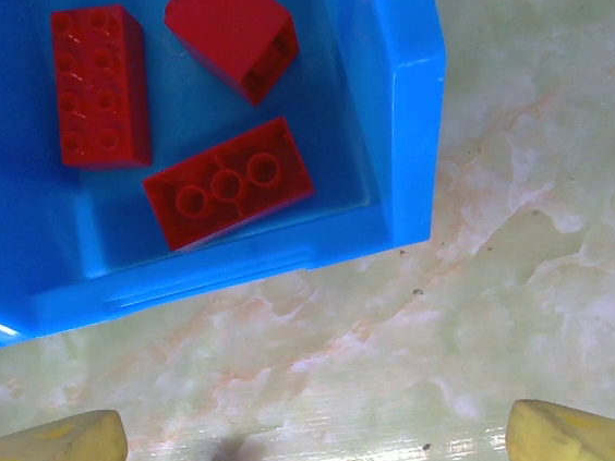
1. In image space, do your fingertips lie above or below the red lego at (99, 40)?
below
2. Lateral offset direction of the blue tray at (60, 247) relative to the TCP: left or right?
left
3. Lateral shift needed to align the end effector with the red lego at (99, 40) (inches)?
left 3.5 in
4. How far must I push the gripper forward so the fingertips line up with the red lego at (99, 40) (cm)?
12.7 cm
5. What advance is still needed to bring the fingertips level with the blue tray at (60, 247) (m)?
0.091 m
